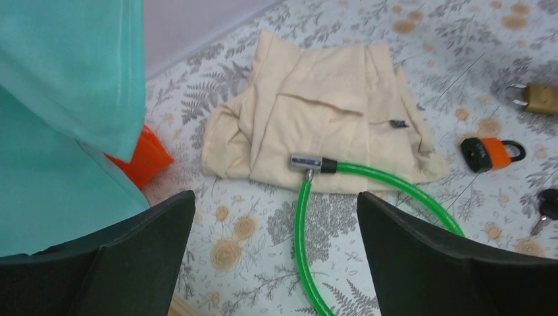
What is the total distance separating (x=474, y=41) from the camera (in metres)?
0.479

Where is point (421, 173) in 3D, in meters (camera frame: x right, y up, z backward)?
(0.180, -0.016, -0.360)

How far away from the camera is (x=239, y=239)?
36.4 cm

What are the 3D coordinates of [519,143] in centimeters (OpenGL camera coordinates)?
(31.5, 2.3, -36.8)

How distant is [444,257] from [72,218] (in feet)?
0.952

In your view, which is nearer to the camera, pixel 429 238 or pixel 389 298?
pixel 429 238

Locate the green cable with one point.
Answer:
(301, 214)

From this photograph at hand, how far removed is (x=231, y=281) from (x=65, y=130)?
24.8 cm

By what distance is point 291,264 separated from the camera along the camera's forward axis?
342 millimetres

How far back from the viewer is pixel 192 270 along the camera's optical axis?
1.157 feet

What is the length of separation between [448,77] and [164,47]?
0.507 meters

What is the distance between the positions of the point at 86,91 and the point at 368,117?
32.5cm

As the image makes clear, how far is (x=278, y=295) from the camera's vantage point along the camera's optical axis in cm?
32.7

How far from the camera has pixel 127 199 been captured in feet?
1.013

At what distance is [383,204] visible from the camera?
12.0cm

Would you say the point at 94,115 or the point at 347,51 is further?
the point at 347,51

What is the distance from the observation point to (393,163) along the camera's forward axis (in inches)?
13.73

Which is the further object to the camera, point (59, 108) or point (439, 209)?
point (439, 209)
